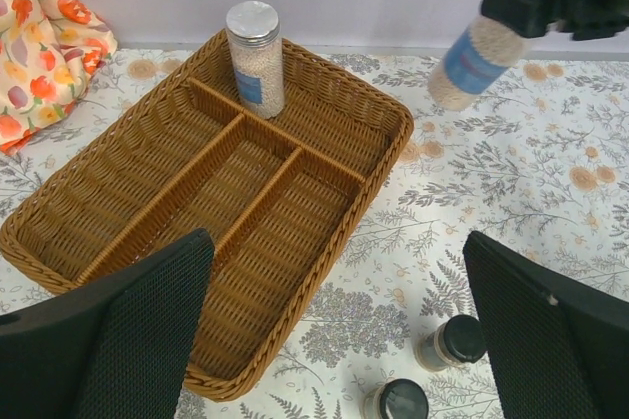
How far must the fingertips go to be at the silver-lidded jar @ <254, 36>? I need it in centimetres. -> The fingertips are 36 centimetres from the silver-lidded jar @ <254, 36>.
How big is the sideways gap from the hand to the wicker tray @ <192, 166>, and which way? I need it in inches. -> It comes to 7 inches left.
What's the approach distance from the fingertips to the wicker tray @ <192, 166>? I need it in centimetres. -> Roughly 24 centimetres.
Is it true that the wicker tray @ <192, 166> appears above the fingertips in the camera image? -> Yes.
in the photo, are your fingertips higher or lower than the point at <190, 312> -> The fingertips are higher in the photo.
